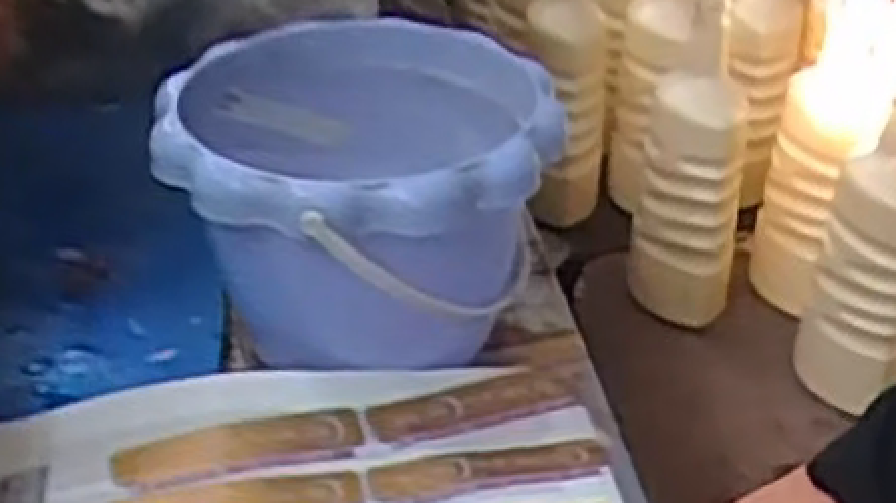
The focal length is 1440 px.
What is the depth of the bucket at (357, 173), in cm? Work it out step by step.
Endpoints: (150, 157), (562, 157)
True size: about 16.9 cm
Apparent size = 562 - 150 = 412 px
Depth = focal length * true size / apparent size = 1440 * 16.9 / 412 = 59.1 cm
